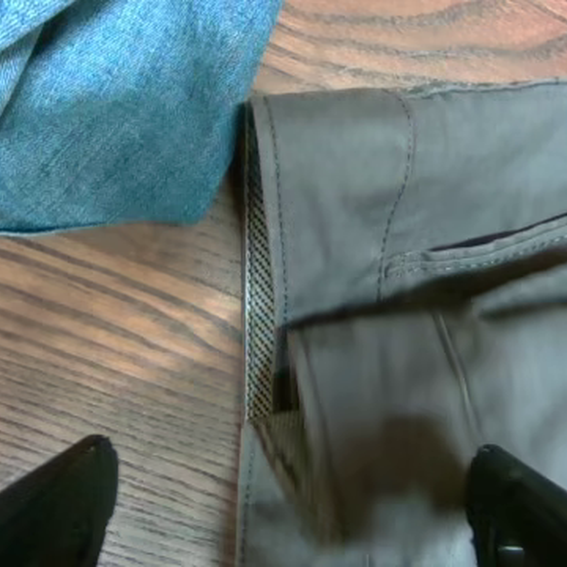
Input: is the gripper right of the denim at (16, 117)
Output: yes
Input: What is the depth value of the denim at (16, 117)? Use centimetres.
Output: 12.5 cm, roughly.
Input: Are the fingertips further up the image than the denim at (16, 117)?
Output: No.
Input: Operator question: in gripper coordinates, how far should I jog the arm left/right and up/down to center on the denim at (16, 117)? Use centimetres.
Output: You'd move 6.8 cm to the left and 5.4 cm up.
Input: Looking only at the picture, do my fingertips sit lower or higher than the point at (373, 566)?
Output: The fingertips are higher in the picture.
